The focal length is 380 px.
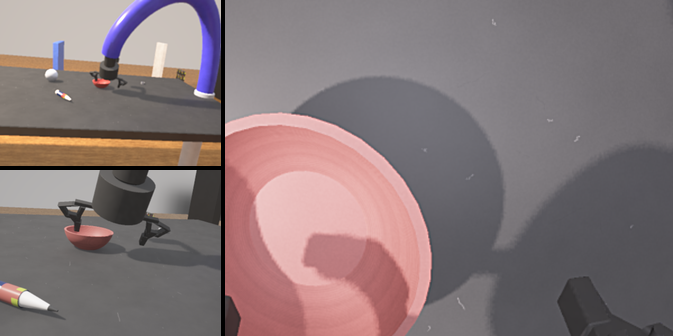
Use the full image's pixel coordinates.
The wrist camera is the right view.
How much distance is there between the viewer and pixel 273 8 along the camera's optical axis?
109 millimetres

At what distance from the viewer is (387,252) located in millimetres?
118

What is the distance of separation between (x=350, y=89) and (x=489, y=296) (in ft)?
0.287

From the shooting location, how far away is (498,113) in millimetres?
122

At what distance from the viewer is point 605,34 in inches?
4.73

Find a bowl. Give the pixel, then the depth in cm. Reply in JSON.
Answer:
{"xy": [298, 241], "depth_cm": 12.1}

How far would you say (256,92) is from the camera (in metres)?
0.114

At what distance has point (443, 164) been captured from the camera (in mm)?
124

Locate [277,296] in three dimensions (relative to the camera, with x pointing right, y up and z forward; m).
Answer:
(-0.060, -0.045, 0.120)

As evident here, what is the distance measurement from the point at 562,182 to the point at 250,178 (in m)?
0.105

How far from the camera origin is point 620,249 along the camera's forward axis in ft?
0.447

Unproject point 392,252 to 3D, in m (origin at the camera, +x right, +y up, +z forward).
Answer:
(-0.017, -0.026, 0.116)

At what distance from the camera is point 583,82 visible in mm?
123
